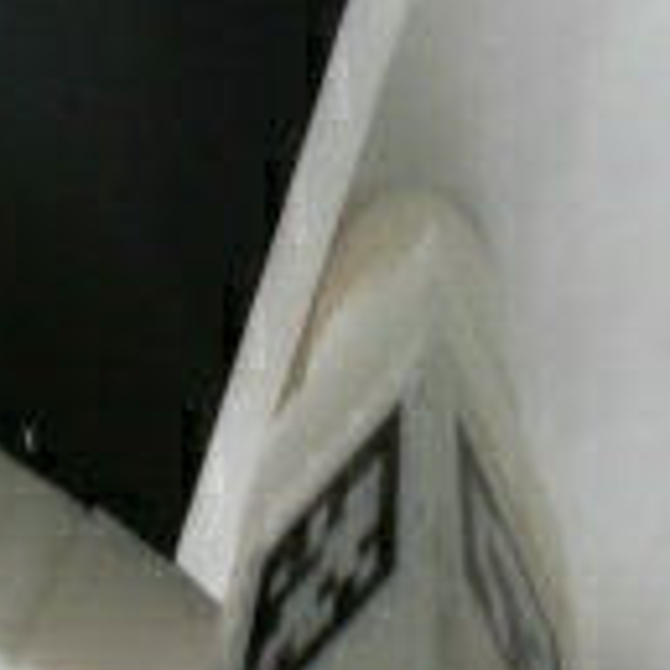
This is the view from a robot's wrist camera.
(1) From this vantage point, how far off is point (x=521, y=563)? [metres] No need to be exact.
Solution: 0.09
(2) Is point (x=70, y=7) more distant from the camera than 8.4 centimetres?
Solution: yes
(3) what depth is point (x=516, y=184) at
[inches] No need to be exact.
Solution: 5
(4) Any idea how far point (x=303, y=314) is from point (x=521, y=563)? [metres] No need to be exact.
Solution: 0.04
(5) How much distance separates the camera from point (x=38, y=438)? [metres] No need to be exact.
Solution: 0.16
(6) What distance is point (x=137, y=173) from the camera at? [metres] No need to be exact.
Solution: 0.14
